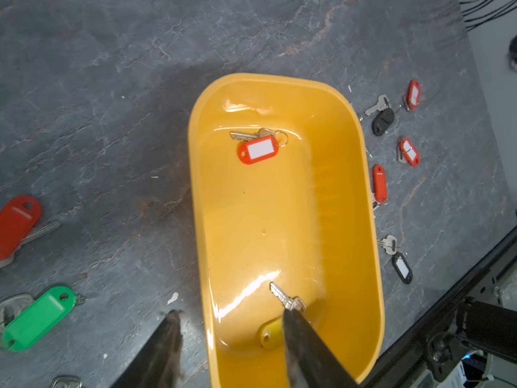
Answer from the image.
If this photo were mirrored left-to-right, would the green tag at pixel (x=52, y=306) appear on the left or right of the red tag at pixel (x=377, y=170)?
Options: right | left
right
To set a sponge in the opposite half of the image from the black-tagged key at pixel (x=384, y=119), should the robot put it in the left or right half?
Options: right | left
left
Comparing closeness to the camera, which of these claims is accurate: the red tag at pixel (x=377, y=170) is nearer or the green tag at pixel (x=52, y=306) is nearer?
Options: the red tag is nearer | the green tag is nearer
the green tag is nearer
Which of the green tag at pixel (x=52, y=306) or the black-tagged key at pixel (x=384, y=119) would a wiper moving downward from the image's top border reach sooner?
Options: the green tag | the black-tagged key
the black-tagged key
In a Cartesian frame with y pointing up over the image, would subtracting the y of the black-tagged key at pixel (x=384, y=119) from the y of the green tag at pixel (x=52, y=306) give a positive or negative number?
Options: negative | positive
negative
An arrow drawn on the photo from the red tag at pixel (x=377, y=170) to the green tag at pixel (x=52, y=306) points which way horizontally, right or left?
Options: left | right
left
